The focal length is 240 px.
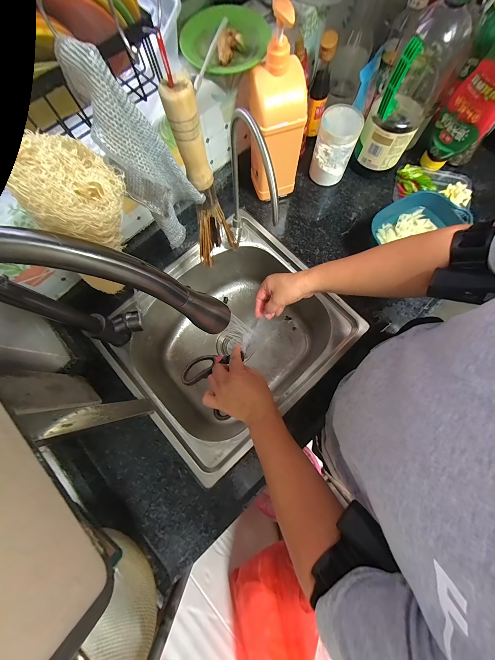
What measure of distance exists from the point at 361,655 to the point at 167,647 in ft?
1.10

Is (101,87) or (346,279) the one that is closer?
(101,87)

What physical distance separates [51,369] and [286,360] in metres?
0.53

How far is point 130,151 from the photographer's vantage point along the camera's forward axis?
195mm

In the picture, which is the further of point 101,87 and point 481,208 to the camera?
point 481,208

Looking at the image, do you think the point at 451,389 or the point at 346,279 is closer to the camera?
the point at 451,389

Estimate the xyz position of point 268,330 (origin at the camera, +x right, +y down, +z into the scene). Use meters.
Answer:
(0.063, 0.000, 0.725)

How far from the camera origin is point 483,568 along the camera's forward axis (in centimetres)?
12.9

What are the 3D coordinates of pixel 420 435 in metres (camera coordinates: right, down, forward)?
(0.134, 0.082, 0.188)

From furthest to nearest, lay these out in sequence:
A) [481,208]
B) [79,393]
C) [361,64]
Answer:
[481,208] > [361,64] > [79,393]

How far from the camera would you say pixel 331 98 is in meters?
0.56

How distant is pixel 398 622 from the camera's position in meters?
0.18

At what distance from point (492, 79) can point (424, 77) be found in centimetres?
12.2

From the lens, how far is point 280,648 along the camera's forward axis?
1.394 ft

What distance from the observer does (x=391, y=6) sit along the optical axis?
498mm

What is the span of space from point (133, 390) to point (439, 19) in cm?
80.9

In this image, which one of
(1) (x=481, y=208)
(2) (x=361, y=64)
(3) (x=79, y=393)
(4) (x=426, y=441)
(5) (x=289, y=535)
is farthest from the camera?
(1) (x=481, y=208)

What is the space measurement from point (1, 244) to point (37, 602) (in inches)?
8.64

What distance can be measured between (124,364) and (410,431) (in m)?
0.51

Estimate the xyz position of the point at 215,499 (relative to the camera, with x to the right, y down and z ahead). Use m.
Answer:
(-0.058, 0.312, 0.443)

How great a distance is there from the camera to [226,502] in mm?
441

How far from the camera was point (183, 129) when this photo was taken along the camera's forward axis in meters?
0.22

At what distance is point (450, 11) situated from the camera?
0.36 metres
